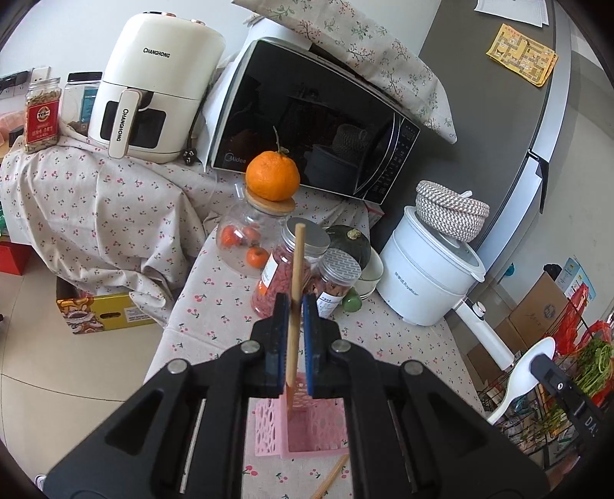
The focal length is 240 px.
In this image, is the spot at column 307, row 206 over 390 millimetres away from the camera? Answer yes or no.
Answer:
Yes
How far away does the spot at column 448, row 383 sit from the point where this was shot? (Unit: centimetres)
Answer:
32.9 centimetres
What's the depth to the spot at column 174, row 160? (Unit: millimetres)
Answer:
427 millimetres
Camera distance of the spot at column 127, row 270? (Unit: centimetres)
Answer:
41.2 centimetres
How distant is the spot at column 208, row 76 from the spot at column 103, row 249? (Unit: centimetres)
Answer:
39.9 centimetres
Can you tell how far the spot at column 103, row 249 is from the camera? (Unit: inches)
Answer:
13.8 inches
